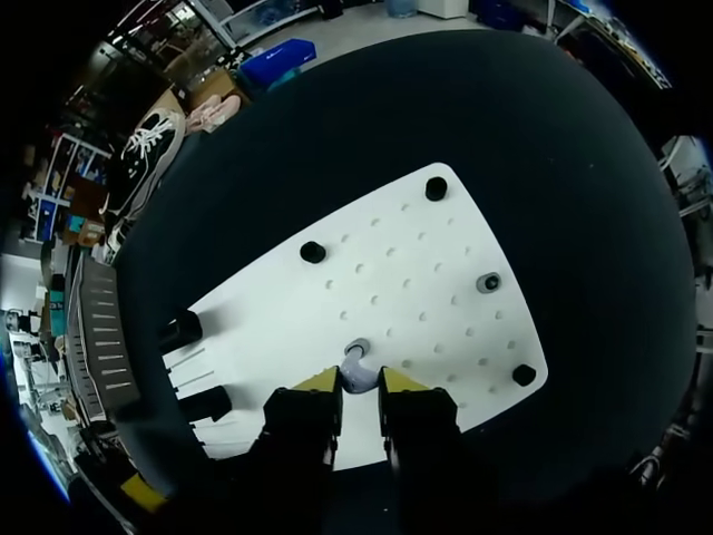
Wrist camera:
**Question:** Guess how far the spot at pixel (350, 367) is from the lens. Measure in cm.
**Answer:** Approximately 10.4 cm

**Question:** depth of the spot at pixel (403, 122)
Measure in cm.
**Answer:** Approximately 14.5 cm

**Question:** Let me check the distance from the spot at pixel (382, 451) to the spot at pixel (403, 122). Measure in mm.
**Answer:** Approximately 231 mm

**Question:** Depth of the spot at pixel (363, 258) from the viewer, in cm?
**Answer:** Approximately 13.4 cm

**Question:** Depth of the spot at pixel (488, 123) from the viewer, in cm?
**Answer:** Approximately 13.2 cm

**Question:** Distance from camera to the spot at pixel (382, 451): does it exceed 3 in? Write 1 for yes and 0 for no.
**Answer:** 1

